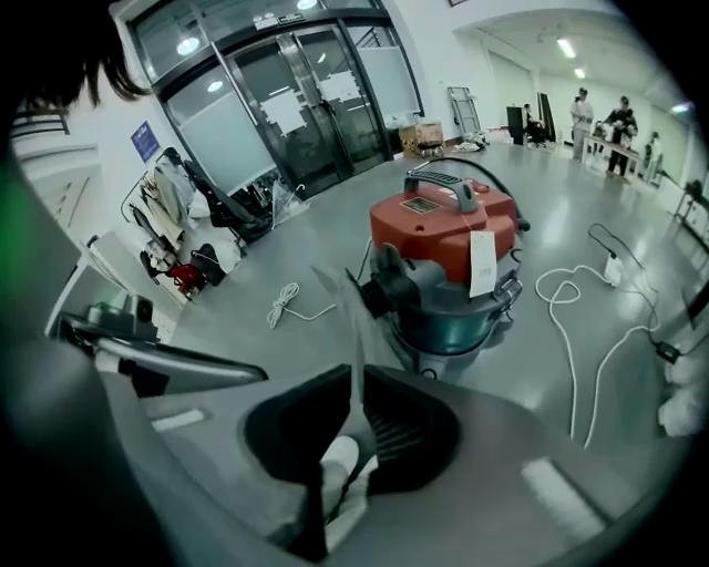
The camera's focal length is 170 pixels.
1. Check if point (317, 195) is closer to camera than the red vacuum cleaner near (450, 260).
Nope.
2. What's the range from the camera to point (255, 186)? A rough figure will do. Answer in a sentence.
It's 7 feet away.
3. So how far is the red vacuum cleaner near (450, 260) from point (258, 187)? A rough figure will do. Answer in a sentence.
The distance is about 9 feet.
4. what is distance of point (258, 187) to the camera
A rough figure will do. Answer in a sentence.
Its depth is about 7 feet.
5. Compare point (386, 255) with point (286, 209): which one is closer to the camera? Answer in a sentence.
It's point (386, 255).
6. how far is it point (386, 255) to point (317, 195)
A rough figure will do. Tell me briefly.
~8 feet
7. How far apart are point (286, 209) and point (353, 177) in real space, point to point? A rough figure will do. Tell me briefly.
About 4 feet.
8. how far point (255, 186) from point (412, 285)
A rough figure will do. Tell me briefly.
Around 9 feet, point to point.
